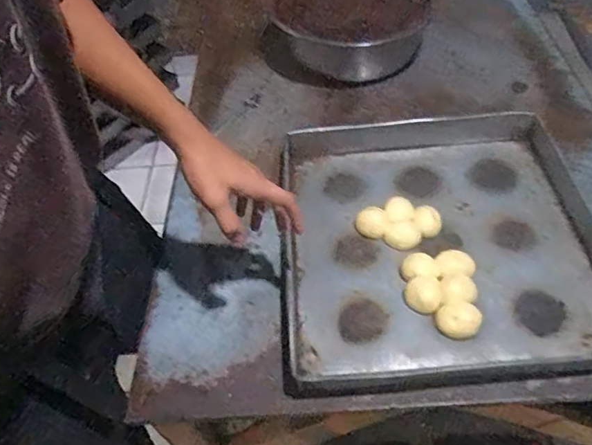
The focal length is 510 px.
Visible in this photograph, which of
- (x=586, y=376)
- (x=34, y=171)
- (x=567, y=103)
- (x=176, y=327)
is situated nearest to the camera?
(x=34, y=171)

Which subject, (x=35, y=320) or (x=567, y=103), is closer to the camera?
(x=35, y=320)

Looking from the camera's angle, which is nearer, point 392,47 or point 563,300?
point 563,300

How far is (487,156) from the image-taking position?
2.936 ft

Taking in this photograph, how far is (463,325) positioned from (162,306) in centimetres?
43.0

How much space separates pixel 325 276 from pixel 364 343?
123 millimetres

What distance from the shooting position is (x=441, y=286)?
723mm

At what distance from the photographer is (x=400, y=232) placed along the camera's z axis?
2.609 feet

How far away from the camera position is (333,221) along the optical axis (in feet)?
2.724

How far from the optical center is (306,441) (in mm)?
837

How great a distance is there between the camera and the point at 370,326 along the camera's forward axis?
71.0cm

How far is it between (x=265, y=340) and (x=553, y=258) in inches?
17.74

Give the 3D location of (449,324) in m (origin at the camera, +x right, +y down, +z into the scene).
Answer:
(0.208, 0.137, 0.686)

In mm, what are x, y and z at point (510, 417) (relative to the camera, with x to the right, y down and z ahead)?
(327, 296, 775)

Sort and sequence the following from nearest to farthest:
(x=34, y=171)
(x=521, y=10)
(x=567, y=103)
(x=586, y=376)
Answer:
(x=34, y=171)
(x=586, y=376)
(x=567, y=103)
(x=521, y=10)

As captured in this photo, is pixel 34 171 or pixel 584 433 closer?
pixel 34 171

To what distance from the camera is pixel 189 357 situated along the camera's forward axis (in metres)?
0.714

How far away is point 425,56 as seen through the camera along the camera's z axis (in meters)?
1.093

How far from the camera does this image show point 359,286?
2.472 feet

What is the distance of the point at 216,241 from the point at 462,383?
421 millimetres

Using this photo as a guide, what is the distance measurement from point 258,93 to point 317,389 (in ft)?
2.087

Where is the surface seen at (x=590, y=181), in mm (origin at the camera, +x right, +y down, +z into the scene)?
(497, -69, 833)

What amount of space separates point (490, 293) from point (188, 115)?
1.635ft
